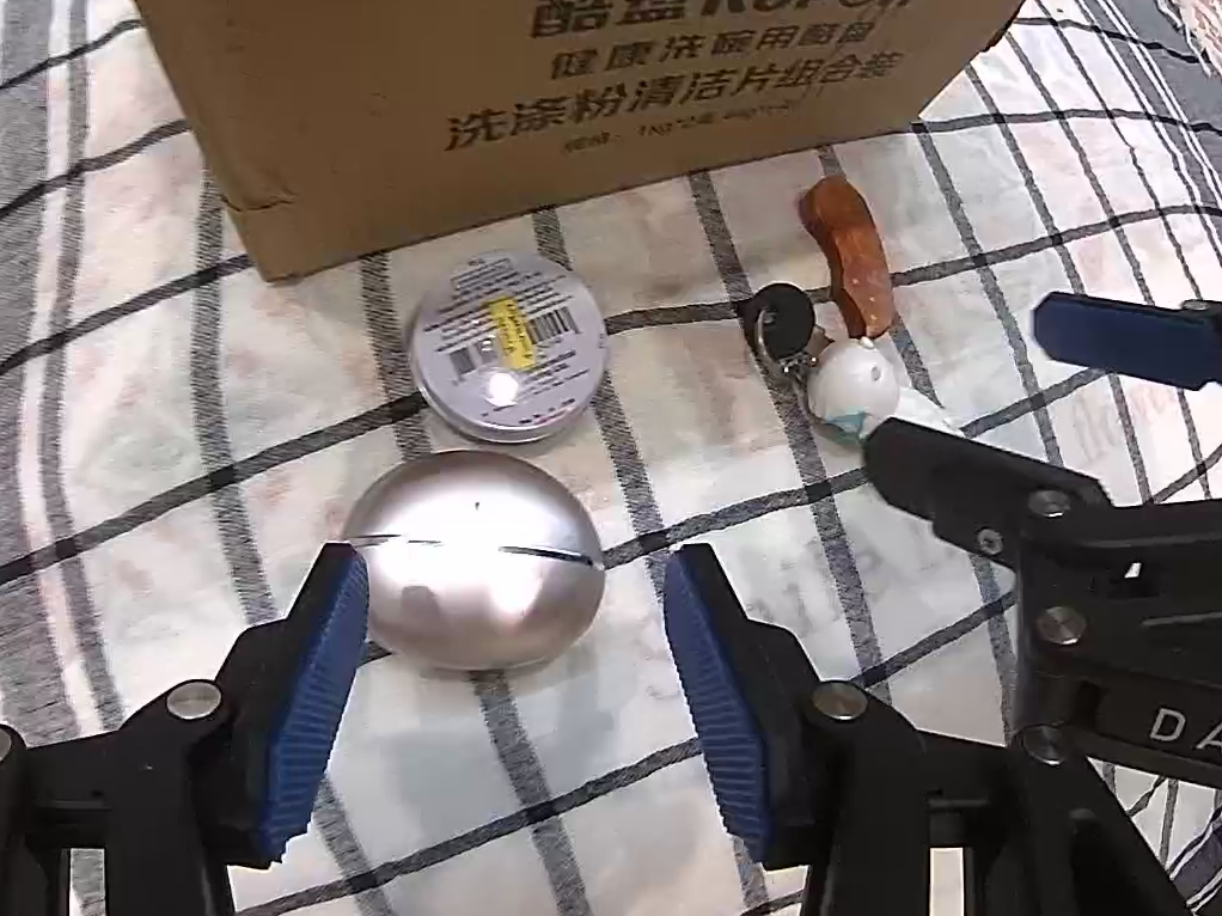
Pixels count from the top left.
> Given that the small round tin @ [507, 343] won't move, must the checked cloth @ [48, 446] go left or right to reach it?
right
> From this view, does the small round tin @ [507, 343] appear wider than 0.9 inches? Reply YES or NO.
YES
